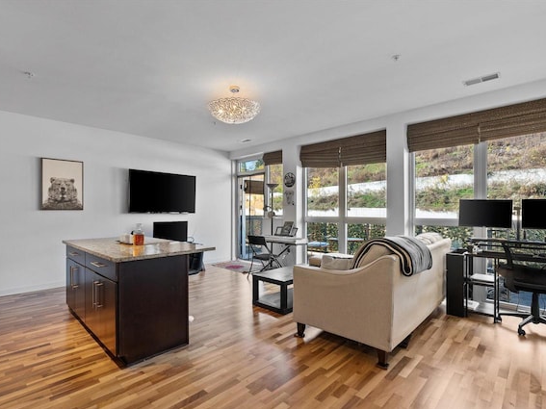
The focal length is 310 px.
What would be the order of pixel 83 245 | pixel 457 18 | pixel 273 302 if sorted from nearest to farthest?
1. pixel 457 18
2. pixel 83 245
3. pixel 273 302

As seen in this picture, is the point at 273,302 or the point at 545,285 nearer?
the point at 545,285

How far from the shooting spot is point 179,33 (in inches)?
94.4

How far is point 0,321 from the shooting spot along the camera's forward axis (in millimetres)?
3229

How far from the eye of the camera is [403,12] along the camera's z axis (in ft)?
7.33

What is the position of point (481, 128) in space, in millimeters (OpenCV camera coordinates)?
(2607, -955, 3941)

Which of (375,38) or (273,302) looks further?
(273,302)

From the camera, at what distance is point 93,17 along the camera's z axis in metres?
2.20

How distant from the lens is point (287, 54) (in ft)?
9.08

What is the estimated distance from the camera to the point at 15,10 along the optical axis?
2092 mm

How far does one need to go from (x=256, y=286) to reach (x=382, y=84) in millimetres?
2828

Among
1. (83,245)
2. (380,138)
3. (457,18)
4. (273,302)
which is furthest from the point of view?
(380,138)

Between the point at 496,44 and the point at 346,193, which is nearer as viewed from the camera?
the point at 496,44

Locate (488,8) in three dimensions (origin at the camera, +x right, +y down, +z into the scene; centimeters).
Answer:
(151, -138, 221)

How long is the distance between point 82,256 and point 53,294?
191 cm

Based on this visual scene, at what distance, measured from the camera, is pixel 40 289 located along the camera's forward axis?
14.6ft

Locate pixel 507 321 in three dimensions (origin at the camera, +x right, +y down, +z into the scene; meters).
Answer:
(2.53, 1.27, 3.39)

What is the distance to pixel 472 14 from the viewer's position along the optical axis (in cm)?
228

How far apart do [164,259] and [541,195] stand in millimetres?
4191

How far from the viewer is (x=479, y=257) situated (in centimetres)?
369

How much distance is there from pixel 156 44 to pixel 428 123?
3627 millimetres

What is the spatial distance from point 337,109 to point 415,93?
39.0 inches

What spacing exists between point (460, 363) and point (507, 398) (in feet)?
1.48
